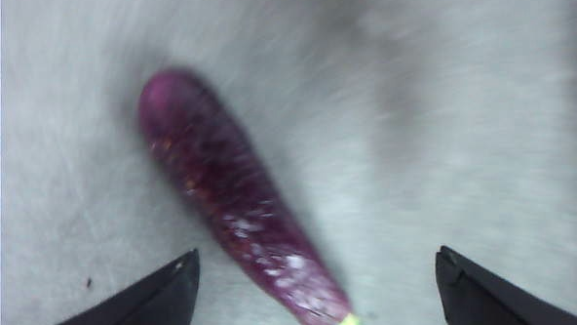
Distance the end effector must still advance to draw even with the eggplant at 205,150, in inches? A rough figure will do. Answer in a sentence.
Along where the gripper points, the separation between its tips and the eggplant at 205,150 is 3 in.

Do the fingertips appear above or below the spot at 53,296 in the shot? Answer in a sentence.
The fingertips appear above the spot at 53,296 in the shot.

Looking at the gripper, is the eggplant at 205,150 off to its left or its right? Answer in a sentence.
Horizontally, the eggplant at 205,150 is offset from the gripper to the left.

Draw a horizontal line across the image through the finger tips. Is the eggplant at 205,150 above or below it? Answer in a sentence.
The eggplant at 205,150 appears above the finger tips in the image.

